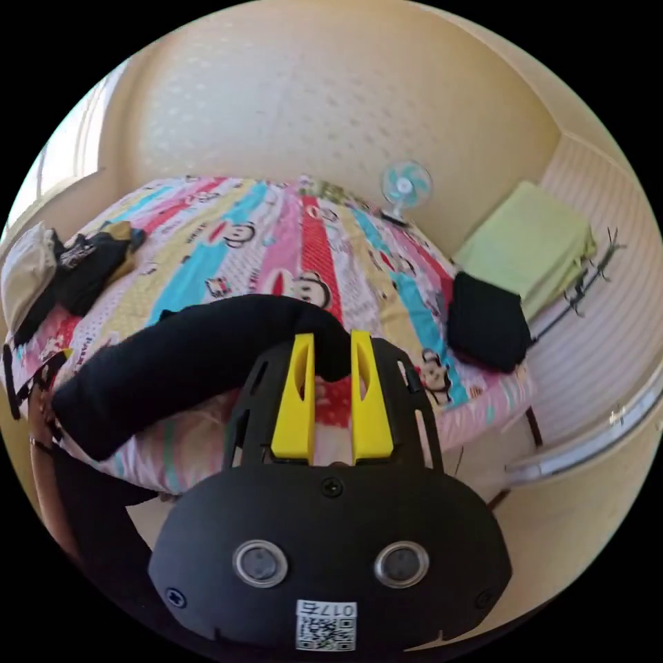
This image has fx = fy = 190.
What's the distance to pixel (359, 482) from the camera position, in cm?
4.5 centimetres
If I'm looking through this camera, how far away is pixel (400, 177), in cm?
101.3 centimetres
Estimate depth: pixel (451, 194). In cm, please.
126.7 centimetres
what depth is pixel (219, 284) at
In cm, please.
38.1 centimetres
What's the depth to pixel (417, 360), in cm?
43.0 centimetres
please estimate depth for pixel (343, 280)
In cm, please.
53.5 centimetres
What distance separates pixel (418, 221) from the camera, in cm?
150.5 centimetres
What's the as-the-crow-flies distance from pixel (219, 284) to pixel (359, 482), in cm?
44.7 centimetres
